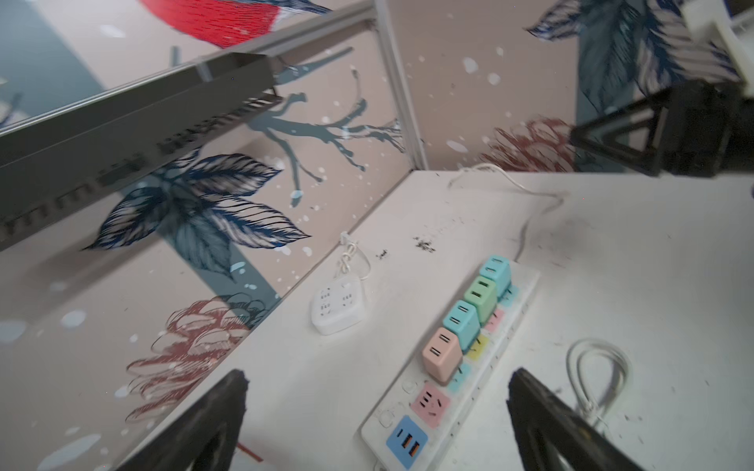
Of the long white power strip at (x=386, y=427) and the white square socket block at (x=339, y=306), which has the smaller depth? The long white power strip.
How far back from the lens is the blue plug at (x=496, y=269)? ~0.343 metres.
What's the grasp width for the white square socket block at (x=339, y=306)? ~0.100 metres.
